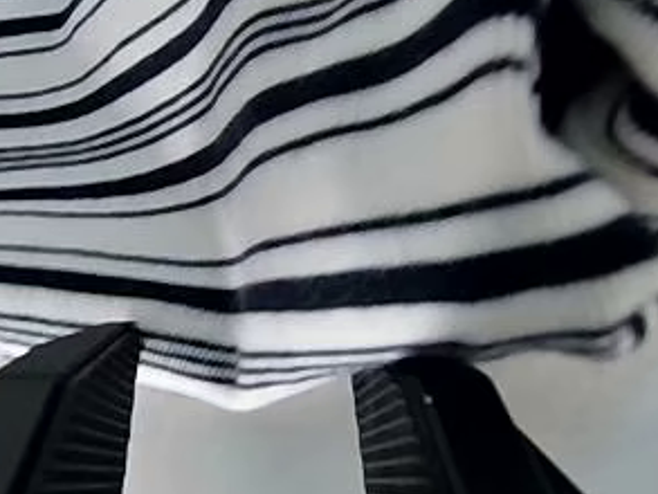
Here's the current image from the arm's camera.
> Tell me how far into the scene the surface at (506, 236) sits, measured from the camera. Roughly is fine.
7 centimeters.
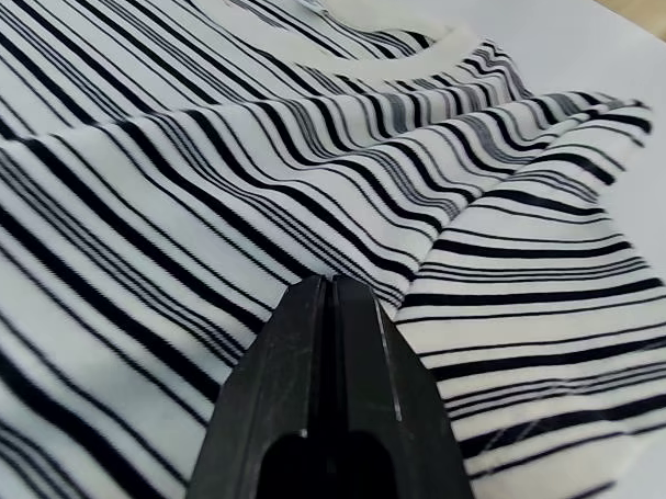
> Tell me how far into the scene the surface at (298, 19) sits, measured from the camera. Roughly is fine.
19 centimeters.
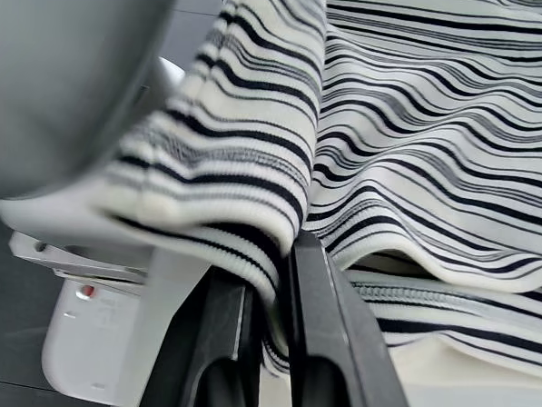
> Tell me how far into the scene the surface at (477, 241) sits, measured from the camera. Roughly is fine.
10 centimeters.
